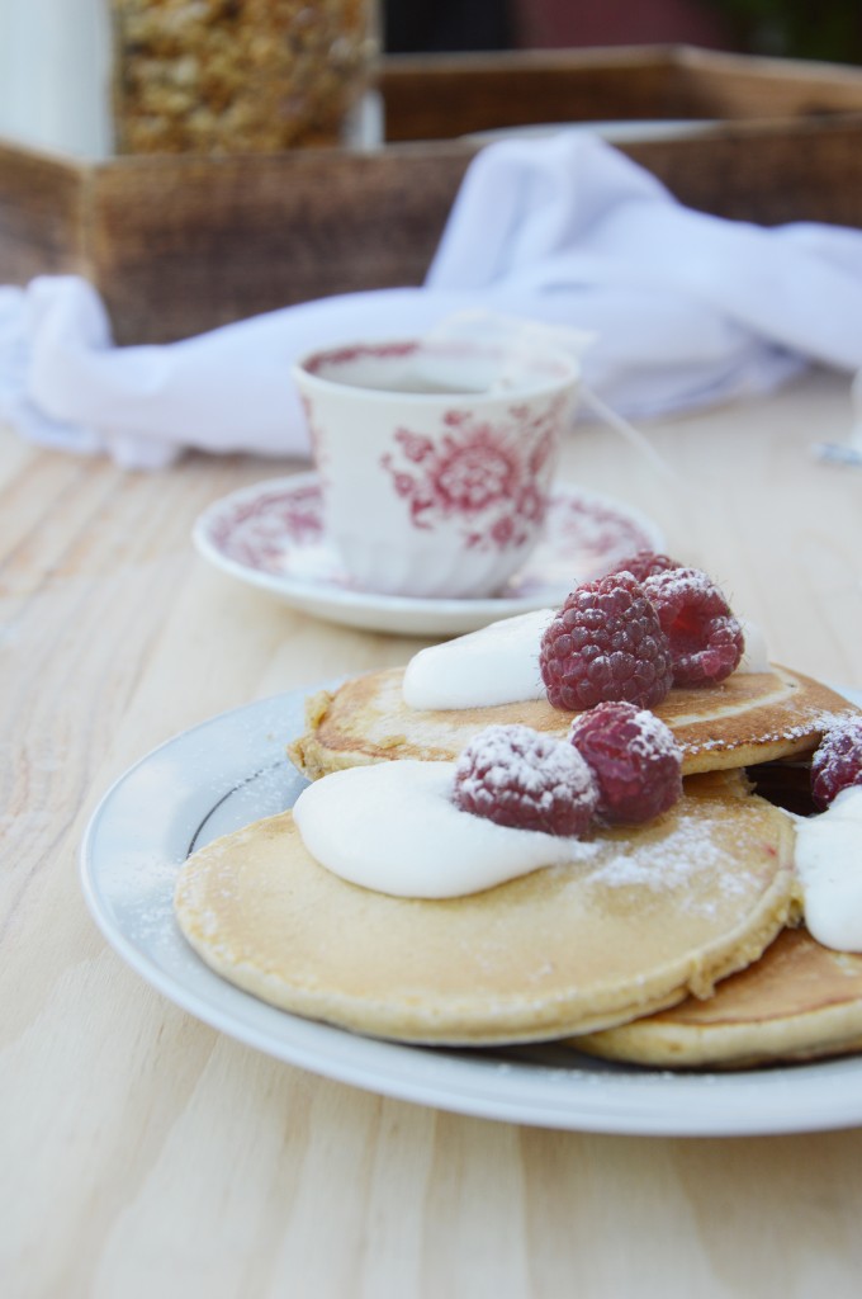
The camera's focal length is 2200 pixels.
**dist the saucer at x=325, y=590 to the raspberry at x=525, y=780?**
About 18.4 centimeters.

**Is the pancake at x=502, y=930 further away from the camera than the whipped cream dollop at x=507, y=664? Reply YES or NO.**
NO.

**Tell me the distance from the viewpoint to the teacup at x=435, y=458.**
About 58.8 centimeters.

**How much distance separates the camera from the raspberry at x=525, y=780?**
About 40.2 centimeters.

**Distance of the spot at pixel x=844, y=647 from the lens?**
About 58.3 centimeters.

